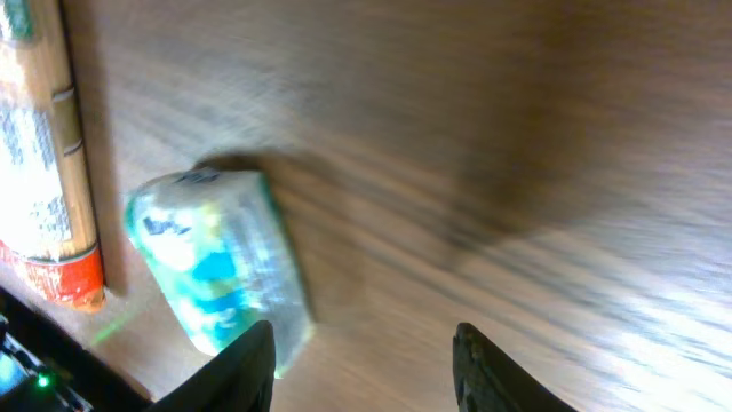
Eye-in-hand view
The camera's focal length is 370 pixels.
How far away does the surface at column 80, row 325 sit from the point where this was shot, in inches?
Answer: 13.9
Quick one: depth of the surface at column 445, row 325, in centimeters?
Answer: 12.2
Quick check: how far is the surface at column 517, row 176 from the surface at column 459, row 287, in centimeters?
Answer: 4.0
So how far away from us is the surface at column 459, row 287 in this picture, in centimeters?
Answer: 11.2
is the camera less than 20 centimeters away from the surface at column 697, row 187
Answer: Yep
